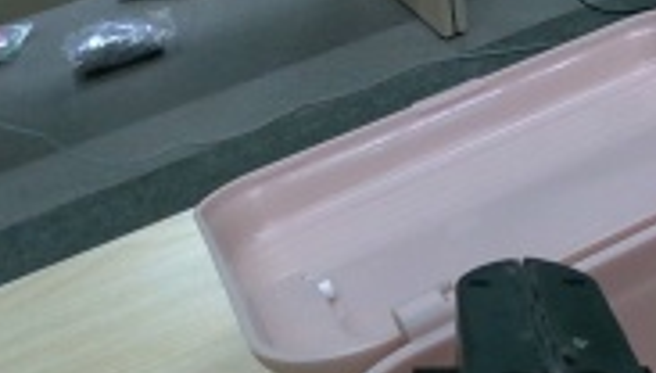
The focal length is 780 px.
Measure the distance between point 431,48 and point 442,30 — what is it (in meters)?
0.052

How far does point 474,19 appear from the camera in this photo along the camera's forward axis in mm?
1789

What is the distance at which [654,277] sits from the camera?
0.156m

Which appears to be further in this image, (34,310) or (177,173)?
(177,173)

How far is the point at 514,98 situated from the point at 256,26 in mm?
1665

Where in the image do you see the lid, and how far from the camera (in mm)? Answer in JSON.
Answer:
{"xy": [561, 163], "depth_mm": 341}

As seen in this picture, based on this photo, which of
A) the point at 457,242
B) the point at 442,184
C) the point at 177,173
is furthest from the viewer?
the point at 177,173

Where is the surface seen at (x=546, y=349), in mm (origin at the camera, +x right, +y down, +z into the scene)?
(24, 18, 81)

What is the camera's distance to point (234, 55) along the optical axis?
6.208 ft

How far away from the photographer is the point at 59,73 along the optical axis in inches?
79.09

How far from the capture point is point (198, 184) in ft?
5.011

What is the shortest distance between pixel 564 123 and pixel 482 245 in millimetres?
98

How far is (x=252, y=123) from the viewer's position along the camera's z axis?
1.649 metres

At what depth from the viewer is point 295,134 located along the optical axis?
1583mm

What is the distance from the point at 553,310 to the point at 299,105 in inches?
62.53

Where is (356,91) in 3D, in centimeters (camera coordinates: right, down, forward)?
(6.6, -19.5, 165.9)

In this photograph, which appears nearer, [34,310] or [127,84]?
[34,310]

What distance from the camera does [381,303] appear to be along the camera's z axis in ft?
0.958
